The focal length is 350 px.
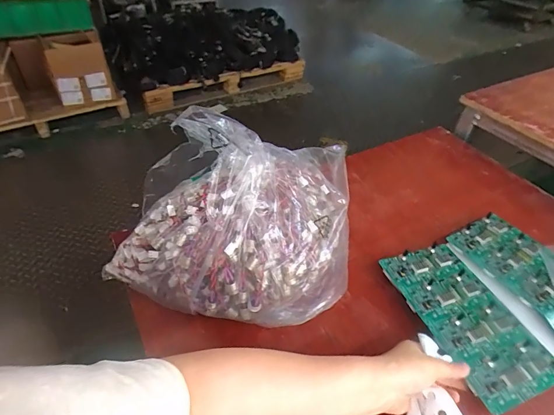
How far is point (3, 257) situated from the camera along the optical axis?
55.12 inches

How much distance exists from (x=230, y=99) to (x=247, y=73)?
0.637 feet

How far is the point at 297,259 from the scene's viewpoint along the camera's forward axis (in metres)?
0.42

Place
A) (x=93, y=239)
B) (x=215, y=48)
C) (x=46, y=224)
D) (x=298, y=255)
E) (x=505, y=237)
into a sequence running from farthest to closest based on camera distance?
(x=215, y=48), (x=46, y=224), (x=93, y=239), (x=505, y=237), (x=298, y=255)

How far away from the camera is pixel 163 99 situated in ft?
6.72

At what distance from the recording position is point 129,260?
1.601 feet

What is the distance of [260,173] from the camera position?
423 mm

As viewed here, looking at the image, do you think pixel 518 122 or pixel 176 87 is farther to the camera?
pixel 176 87

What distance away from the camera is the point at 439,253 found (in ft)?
1.85

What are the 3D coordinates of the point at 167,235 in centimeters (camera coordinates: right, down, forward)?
(-13.9, 3.5, 44.7)

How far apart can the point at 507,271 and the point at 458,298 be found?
0.373ft

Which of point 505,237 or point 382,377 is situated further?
point 505,237

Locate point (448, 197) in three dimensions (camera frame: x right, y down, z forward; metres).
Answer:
(0.337, -0.019, 0.694)

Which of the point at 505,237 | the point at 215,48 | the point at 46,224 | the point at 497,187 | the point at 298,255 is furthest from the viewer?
the point at 215,48

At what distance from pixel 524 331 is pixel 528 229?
244mm

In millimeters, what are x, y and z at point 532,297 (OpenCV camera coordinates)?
(371, 131, 514)

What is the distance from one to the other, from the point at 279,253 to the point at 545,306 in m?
0.40

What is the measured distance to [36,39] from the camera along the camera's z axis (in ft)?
5.02

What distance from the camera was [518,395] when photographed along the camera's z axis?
41.1 cm

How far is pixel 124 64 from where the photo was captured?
1.90m

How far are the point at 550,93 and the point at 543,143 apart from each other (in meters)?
0.21

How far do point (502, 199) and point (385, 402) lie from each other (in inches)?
20.71

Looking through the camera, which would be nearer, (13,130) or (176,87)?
(13,130)
